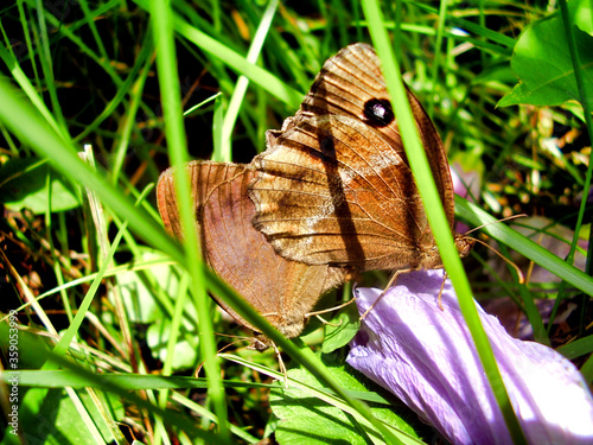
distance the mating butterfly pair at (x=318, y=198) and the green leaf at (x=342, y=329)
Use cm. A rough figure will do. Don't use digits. two centimetres
